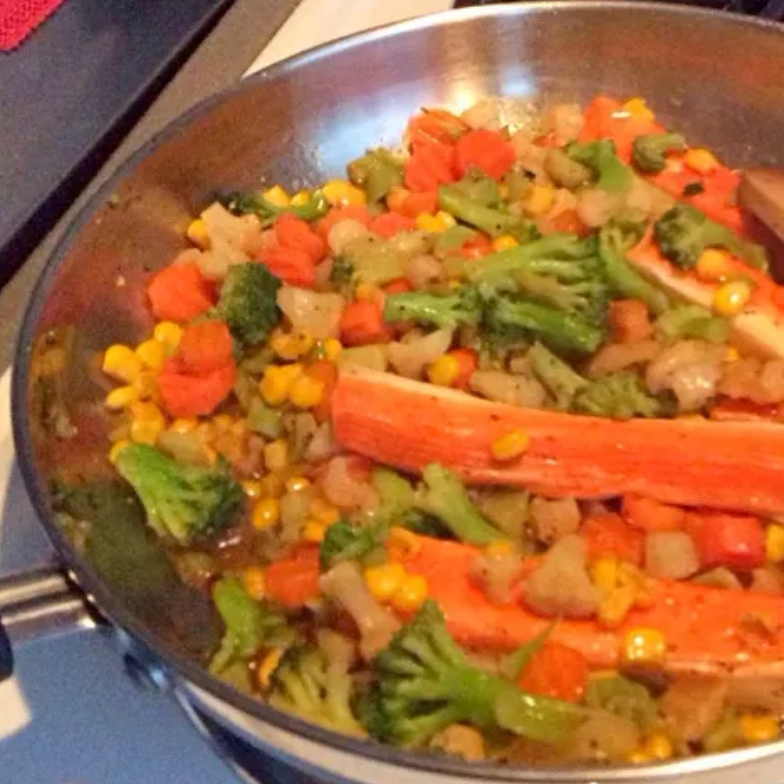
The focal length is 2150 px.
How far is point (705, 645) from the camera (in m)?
0.55
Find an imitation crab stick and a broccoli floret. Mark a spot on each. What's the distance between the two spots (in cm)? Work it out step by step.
Imitation crab stick: at (694, 635), depth ≈ 55.7 cm
Broccoli floret: at (450, 692), depth ≈ 53.7 cm
Gap in the image plane ≈ 6.3 cm
Depth gap = 55.7 - 53.7 = 2.0 cm
Distance = √(gap in the image plane² + depth gap²) = √(6.3² + 2.0²) = 6.6 cm
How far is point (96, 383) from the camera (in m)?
0.63
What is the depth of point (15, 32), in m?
0.71
